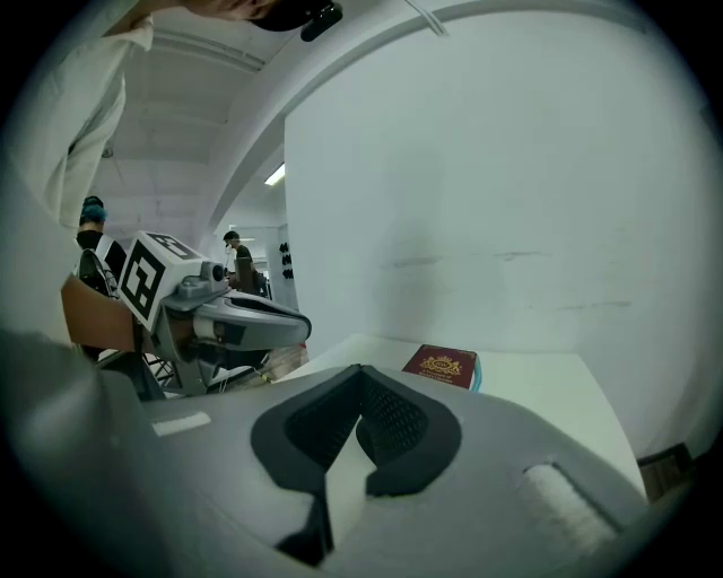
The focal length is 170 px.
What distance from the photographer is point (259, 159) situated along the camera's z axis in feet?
4.071

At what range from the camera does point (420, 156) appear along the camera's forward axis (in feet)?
1.481

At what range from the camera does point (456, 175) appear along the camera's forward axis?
1.337 feet

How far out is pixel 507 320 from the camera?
0.390m

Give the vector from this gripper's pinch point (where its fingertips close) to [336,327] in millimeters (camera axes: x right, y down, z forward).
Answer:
(-118, 154, 696)

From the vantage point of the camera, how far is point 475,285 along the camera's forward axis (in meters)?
0.437

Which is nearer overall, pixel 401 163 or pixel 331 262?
pixel 401 163

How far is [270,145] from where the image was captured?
3.537 feet

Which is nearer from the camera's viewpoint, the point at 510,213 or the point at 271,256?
the point at 510,213

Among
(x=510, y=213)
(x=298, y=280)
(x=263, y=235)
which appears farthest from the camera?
(x=263, y=235)

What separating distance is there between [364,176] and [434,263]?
1.352ft

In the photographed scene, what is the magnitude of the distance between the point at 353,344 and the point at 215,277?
0.543 metres

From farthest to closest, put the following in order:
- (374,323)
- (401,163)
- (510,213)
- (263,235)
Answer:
1. (263,235)
2. (374,323)
3. (401,163)
4. (510,213)

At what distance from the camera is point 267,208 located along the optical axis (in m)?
3.930

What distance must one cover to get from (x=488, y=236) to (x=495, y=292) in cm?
15.7

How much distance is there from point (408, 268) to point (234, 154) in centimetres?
217.1

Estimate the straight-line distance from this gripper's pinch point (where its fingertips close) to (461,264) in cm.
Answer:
46.7

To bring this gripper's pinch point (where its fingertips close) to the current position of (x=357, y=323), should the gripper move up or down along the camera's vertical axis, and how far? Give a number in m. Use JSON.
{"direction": "down", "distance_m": 0.111}

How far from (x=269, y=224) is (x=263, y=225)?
0.156m

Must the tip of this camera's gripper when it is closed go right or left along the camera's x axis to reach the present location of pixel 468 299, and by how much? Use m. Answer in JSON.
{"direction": "right", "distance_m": 0.318}

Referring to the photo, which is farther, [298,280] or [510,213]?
[298,280]

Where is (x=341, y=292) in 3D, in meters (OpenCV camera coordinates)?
(-0.089, 0.035, 0.743)

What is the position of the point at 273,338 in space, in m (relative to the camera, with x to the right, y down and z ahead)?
(-0.072, 0.043, 0.127)

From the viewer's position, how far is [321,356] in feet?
1.832

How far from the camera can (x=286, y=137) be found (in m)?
0.822

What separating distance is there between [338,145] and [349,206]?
303 millimetres

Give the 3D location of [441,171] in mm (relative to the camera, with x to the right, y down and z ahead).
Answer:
(237, -343, 430)
